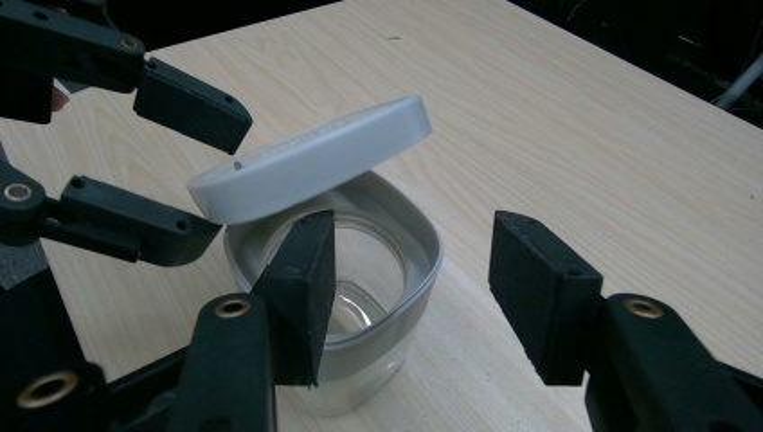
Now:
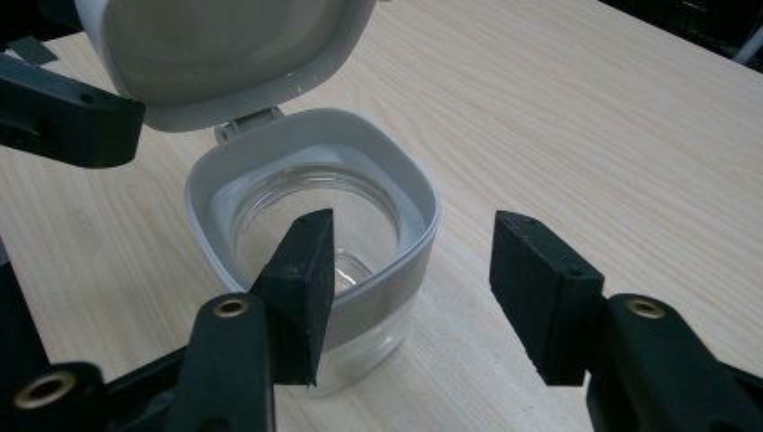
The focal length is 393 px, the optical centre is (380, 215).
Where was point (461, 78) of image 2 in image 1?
[463, 115]
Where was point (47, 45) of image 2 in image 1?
hidden
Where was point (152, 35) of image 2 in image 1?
moved
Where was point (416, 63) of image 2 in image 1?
[422, 100]
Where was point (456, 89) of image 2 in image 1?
[458, 125]
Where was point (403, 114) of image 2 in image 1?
[410, 148]
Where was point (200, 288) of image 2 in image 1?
hidden
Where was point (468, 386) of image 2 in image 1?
[462, 401]
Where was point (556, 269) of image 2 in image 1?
on the gripper
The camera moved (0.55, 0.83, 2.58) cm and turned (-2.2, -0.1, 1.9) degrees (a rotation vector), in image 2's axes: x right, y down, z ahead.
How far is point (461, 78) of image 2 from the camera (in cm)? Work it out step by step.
Match in image 1: (463, 115)
Lens distortion: small
With the camera's turn undone = (463, 115) rotated by (2.2, 0.1, -1.9) degrees = (461, 96)
Shift in y = 96 - 78 = 18 px
Pixels from centre = 96 - 215 = -119 px
Depth = (focal length * move down - pixels from centre * move ahead) / shift = (393 * 0.83 - (-119) * 2.58) / 18 = (326.19 - (-307.02)) / 18 = 633.21 / 18 = 35.2 cm
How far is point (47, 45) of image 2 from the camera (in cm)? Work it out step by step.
Match in image 1: hidden, so can't triangulate
Depth: about 33.6 cm
